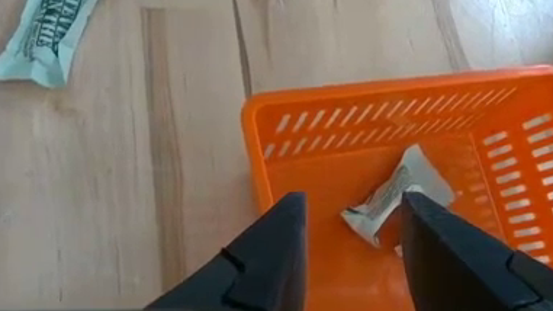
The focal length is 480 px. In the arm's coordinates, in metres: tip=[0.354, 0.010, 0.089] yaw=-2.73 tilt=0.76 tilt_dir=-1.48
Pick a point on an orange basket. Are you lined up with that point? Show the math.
Orange basket: at (540, 169)
Spot straight below the gripper: (275, 261)
Offset right in the picture ≈ 0.122 m
Offset up in the picture ≈ 0.044 m
Picture right, in the arm's axes = (cos(yaw), sin(yaw)) = (cos(-2.73), sin(-2.73)) = (-0.916, -0.400)
Picture up, in the arm's axes = (-sin(yaw), cos(yaw)) = (0.400, -0.916)
Move = offset right × picture right + offset up × picture up = 0.122 × (-0.916, -0.400) + 0.044 × (0.400, -0.916) = (-0.094, -0.089) m
Goal = tip + move = (0.354, 0.010) + (-0.094, -0.089) = (0.260, -0.079) m
Distance to move = √((-0.094)² + (-0.089)²) = 0.129 m
Lined up (within 0.02 m)? 0.129 ≥ 0.02, so no
